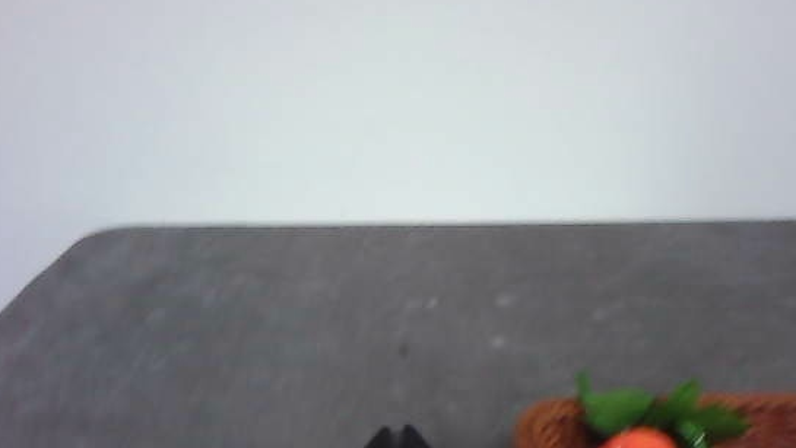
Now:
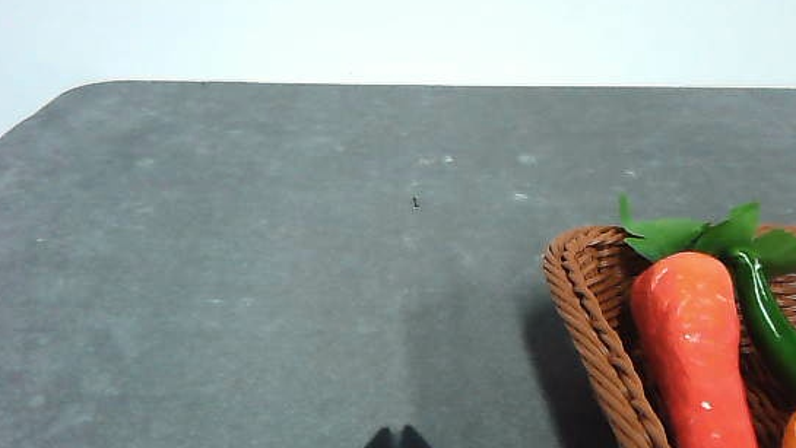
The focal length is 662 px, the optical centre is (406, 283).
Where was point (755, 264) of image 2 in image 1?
[699, 436]
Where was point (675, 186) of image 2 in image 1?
[638, 329]
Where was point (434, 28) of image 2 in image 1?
[419, 176]
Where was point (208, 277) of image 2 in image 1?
[216, 436]
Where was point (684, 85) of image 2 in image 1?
[646, 221]
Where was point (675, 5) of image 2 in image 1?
[633, 154]
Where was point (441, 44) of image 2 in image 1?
[425, 189]
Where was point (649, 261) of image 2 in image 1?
[606, 434]
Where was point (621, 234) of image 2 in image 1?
[581, 407]
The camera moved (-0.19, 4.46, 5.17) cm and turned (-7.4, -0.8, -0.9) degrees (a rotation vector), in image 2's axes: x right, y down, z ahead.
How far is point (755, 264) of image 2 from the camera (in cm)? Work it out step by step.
Same point in image 1: (699, 436)
Lens distortion: small
Without the rotation = (699, 436) rotated by (7.4, 0.8, 0.9) degrees = (702, 353)
Disparity in y = 353 - 264 = 89 px
Pixels from centre = 353 - 283 = 70 px
Depth = (focal length * move down - pixels from centre * move ahead) / disparity = (662 * 4.46 - 70 * 5.17) / 89 = (2952.52 - 361.9) / 89 = 2590.62 / 89 = 29.1 cm
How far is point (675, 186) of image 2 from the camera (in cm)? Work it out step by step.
Same point in image 1: (638, 329)
Lens distortion: small
Without the rotation = (638, 329) rotated by (7.4, 0.8, 0.9) degrees = (648, 247)
Disparity in y = 247 - 186 = 61 px
Pixels from centre = 247 - 283 = -36 px
Depth = (focal length * move down - pixels from centre * move ahead) / disparity = (662 * 4.46 - (-36) * 5.17) / 61 = (2952.52 - (-186.12)) / 61 = 3138.64 / 61 = 51.5 cm
